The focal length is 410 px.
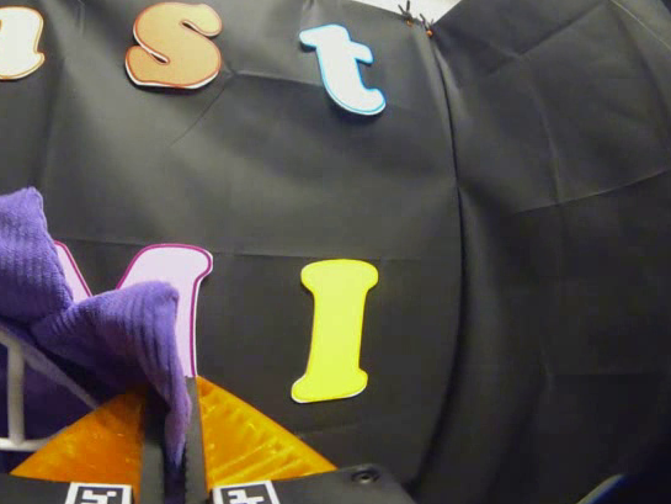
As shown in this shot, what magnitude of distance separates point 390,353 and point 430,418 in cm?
24.3

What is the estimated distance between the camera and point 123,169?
56.8 cm

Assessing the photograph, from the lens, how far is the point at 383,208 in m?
0.805

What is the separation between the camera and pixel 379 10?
101.4cm

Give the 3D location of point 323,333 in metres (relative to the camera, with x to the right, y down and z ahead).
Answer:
(-0.014, 0.160, 0.689)

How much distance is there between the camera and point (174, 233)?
593mm

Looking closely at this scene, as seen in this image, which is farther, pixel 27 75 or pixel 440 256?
pixel 440 256

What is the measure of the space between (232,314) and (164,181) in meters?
0.277

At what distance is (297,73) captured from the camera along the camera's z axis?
777 mm

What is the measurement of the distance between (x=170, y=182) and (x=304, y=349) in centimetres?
39.9

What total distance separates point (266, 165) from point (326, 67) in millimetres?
337

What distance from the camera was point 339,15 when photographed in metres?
0.912

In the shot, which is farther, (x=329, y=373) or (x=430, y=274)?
(x=430, y=274)

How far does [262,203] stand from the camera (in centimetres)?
67.7

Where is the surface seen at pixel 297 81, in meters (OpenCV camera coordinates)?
(-0.059, -0.403, 0.770)

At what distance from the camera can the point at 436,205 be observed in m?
0.886

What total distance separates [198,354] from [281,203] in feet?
1.063

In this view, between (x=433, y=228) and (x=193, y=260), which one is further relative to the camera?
(x=433, y=228)

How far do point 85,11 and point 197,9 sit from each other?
262 mm

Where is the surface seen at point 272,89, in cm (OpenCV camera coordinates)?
(-10.9, -37.2, 73.9)

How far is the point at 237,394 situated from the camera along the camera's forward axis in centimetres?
60.0
